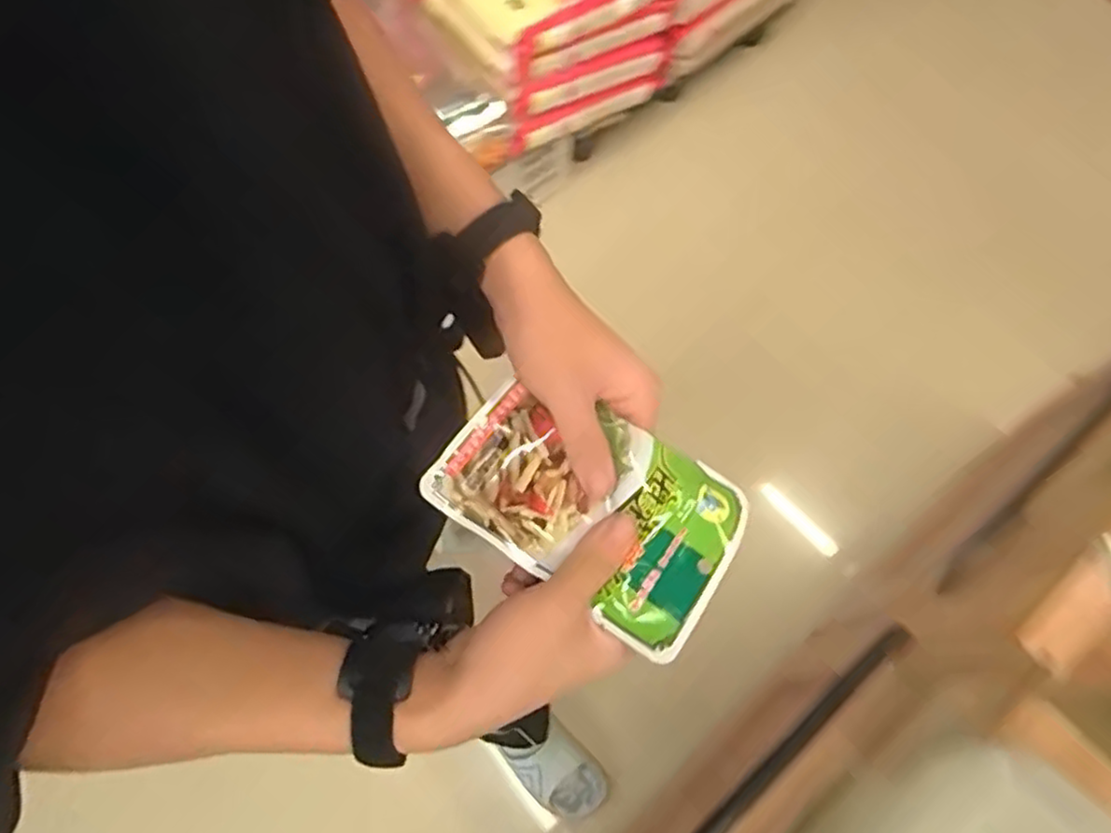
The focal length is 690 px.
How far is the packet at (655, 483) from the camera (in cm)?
36.6
